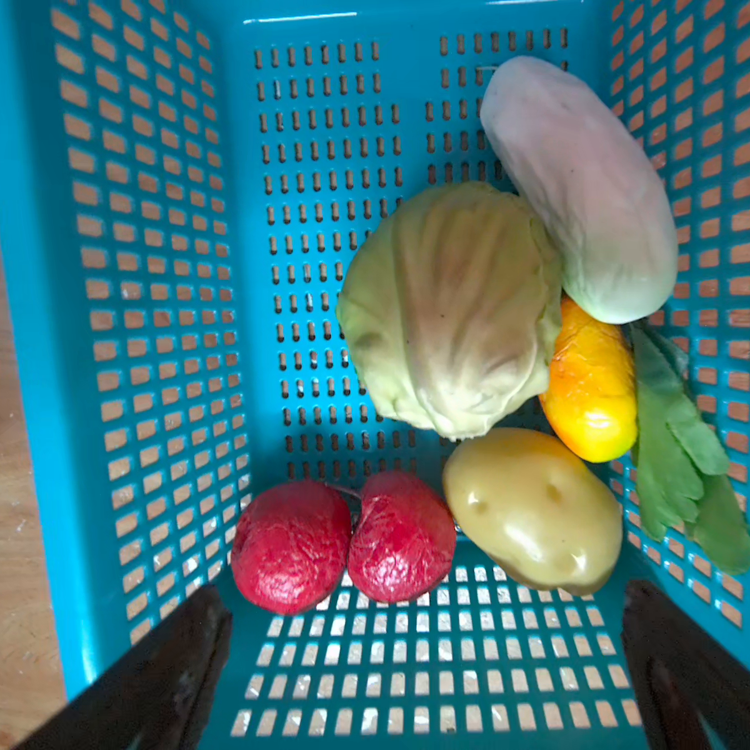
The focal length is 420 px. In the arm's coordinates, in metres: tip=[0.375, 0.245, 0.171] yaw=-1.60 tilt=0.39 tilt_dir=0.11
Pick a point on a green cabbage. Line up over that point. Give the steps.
Green cabbage: pixel (449, 298)
Going straight down, the gripper lands at: (435, 430)
Offset right in the image ≈ 0.007 m
Offset up in the image ≈ 0.066 m
Image right, in the arm's axes = (cos(yaw), sin(yaw)) = (cos(-1.60), sin(-1.60)) = (-0.029, -1.000)
Image up, in the arm's axes = (-sin(yaw), cos(yaw)) = (1.000, -0.029)
Move = offset right * image right + offset up * image up = 0.007 * (-0.029, -1.000) + 0.066 * (1.000, -0.029) = (0.066, -0.009) m
Target = tip + move = (0.375, 0.245) + (0.066, -0.009) = (0.441, 0.236) m
Length of the move = sqrt(0.066^2 + (-0.009)^2) = 0.067 m
Lined up to begin with (within 0.02 m)? 0.067 >= 0.02, so no
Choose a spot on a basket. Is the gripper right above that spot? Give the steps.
Basket: pixel (208, 139)
Going straight down, the gripper lands at: (435, 430)
Offset right in the image ≈ -0.114 m
Offset up in the image ≈ 0.146 m
Image right, in the arm's axes = (cos(yaw), sin(yaw)) = (cos(-1.60), sin(-1.60)) = (-0.029, -1.000)
Image up, in the arm's axes = (-sin(yaw), cos(yaw)) = (1.000, -0.029)
Move = offset right * image right + offset up * image up = -0.114 * (-0.029, -1.000) + 0.146 * (1.000, -0.029) = (0.149, 0.110) m
Target = tip + move = (0.375, 0.245) + (0.149, 0.110) = (0.524, 0.355) m
Length of the move = sqrt(0.149^2 + 0.110^2) = 0.185 m
Lined up (within 0.02 m)? 0.185 >= 0.02, so no
